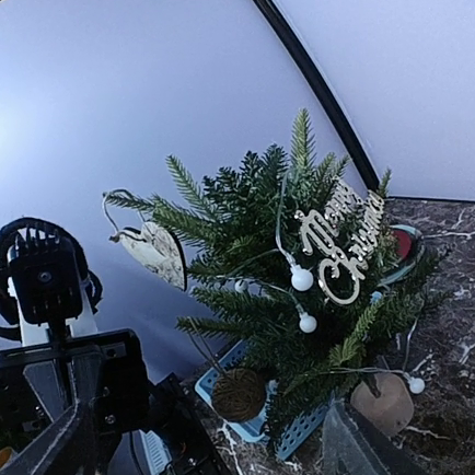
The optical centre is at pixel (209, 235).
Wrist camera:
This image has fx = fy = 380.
Tell me the x, y, z offset in mm from the gripper's fingertips to the twine ball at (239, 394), along camera axes x forward, y right, z up.
(228, 27, -93)
Locate the wooden heart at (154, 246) relative to the gripper fingertips. Express the answer as x, y, z in mm on the camera axes x forward, y right, z up.
(230, -47, 42)
